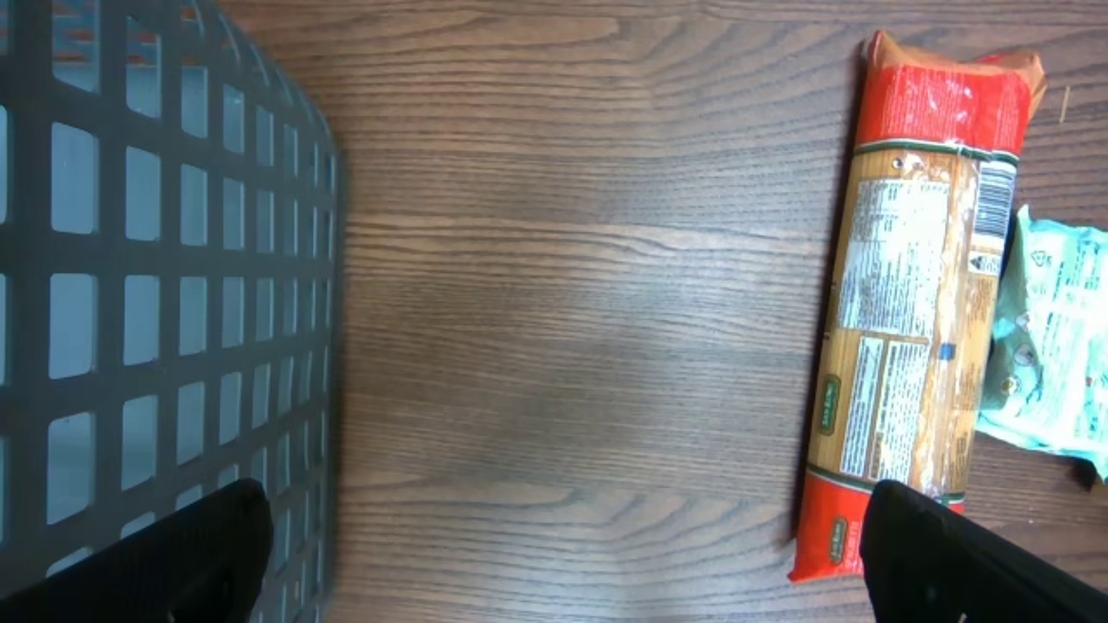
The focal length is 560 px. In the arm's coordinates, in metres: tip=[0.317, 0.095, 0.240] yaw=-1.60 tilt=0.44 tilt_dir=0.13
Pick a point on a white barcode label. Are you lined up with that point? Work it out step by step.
White barcode label: pixel (998, 172)
Going straight down, the gripper lands at: (584, 362)
Gap right in the picture ≈ 0.214 m
Gap up in the picture ≈ 0.105 m
Picture right, in the arm's axes = (cos(yaw), sin(yaw)) = (cos(-1.60), sin(-1.60)) = (-0.029, -1.000)
Picture up, in the arm's axes = (-sin(yaw), cos(yaw)) = (1.000, -0.029)
Move = gap right × picture right + gap up × picture up = 0.214 × (-0.029, -1.000) + 0.105 × (1.000, -0.029) = (0.099, -0.217) m
New position = tip + move = (0.317, 0.095) + (0.099, -0.217) = (0.416, -0.122) m
Distance to move = √(0.099² + (-0.217)²) = 0.239 m
Lined up (within 0.02 m)? 0.239 ≥ 0.02, so no
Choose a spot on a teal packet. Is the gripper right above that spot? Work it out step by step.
Teal packet: pixel (1044, 391)
Going straight down, the gripper lands at: (584, 362)
Gap right in the picture ≈ 0.241 m
Gap up in the picture ≈ -0.009 m
Picture right, in the arm's axes = (cos(yaw), sin(yaw)) = (cos(-1.60), sin(-1.60)) = (-0.029, -1.000)
Picture up, in the arm's axes = (-sin(yaw), cos(yaw)) = (1.000, -0.029)
Move = gap right × picture right + gap up × picture up = 0.241 × (-0.029, -1.000) + (-0.009) × (1.000, -0.029) = (-0.016, -0.241) m
New position = tip + move = (0.317, 0.095) + (-0.016, -0.241) = (0.301, -0.146) m
Distance to move = √((-0.016)² + (-0.241)²) = 0.242 m
Lined up (within 0.02 m)? 0.242 ≥ 0.02, so no
